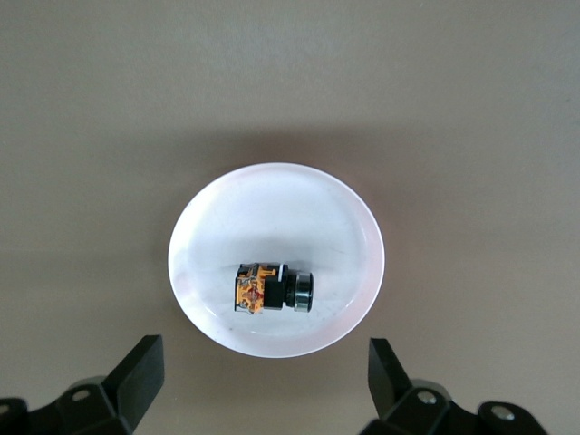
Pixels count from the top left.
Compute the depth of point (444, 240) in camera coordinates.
31.7 centimeters
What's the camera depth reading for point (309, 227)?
30.4 centimeters
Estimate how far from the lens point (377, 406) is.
13.3 centimeters
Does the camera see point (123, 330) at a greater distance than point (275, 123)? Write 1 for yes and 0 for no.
1
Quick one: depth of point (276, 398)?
36.6 centimeters
